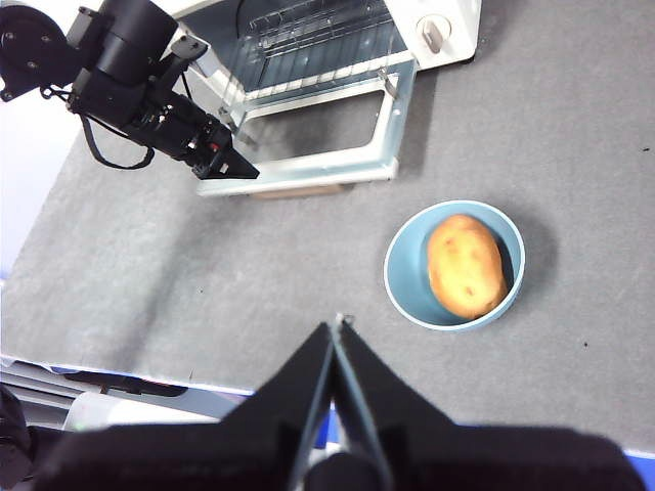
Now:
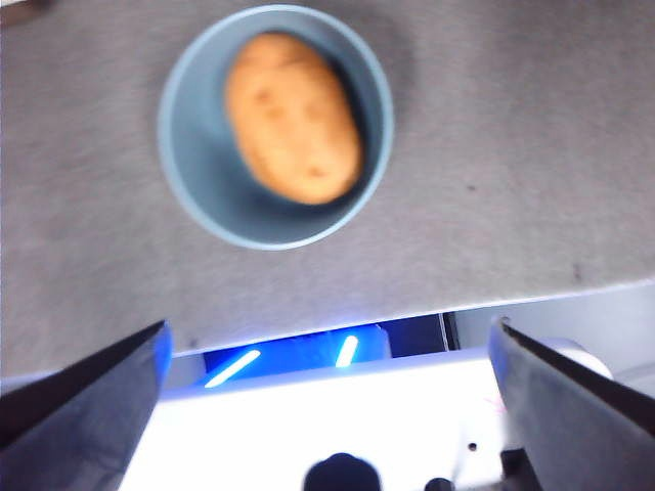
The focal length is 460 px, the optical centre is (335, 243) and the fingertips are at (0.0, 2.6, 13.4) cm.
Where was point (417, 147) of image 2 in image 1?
[548, 306]
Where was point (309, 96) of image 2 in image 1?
[476, 246]
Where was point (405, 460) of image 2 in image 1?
out of view
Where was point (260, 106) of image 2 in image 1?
[445, 246]
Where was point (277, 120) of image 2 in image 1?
[453, 254]
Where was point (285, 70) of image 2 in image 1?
[465, 231]
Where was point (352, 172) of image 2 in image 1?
[492, 300]
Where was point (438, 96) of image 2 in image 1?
[570, 277]
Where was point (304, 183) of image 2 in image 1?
[460, 295]
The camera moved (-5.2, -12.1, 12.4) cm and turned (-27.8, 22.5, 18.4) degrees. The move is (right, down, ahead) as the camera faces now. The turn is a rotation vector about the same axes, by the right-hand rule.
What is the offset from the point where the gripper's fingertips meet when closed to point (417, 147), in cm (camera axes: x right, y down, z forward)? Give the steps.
Match in image 1: (548, 306)
Lens distortion: small
Corrected for the turn = (548, 306) rotated by (27.8, -22.5, -18.4) degrees = (334, 39)
Disparity in y = 39 - 147 = -108 px
Pixels from centre = 39 - 243 = -204 px
Depth = (focal length · move down - pixels from centre · move ahead) / disparity = (460 · (-12.1) - (-204) · 12.4) / (-108) = (-5566 - (-2529.6)) / (-108) = -3036.4 / (-108) = 28.1 cm
Right of the camera = (x - centre x) · depth / focal length = (417 - 335) · 28.1 / 460 = 5.0 cm
Down from the camera = (y - centre y) · depth / focal length = (147 - 243) · 28.1 / 460 = -5.9 cm
From the fingertips = (right, down, depth) - fingertips = (5.0, -5.9, 28.1) - (0.0, 2.6, 13.4) = (5.0, -8.5, 14.7) cm
Between the fingers? no
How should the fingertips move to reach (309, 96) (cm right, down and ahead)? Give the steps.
Match in image 1: (476, 246)
Lens distortion: small
Corrected for the turn = (476, 246) rotated by (27.8, -22.5, -18.4) degrees = (251, -11)
Disparity in y = -11 - 96 = -107 px
Pixels from centre = -11 - 243 = -254 px
Depth = (focal length · move down - pixels from centre · move ahead) / disparity = (460 · (-12.1) - (-254) · 12.4) / (-107) = (-5566 - (-3149.6)) / (-107) = -2416.4 / (-107) = 22.6 cm
Right of the camera = (x - centre x) · depth / focal length = (309 - 335) · 22.6 / 460 = -1.3 cm
Down from the camera = (y - centre y) · depth / focal length = (96 - 243) · 22.6 / 460 = -7.2 cm
From the fingertips = (right, down, depth) - fingertips = (-1.3, -7.2, 22.6) - (0.0, 2.6, 13.4) = (-1.3, -9.8, 9.2) cm
Between the fingers? no
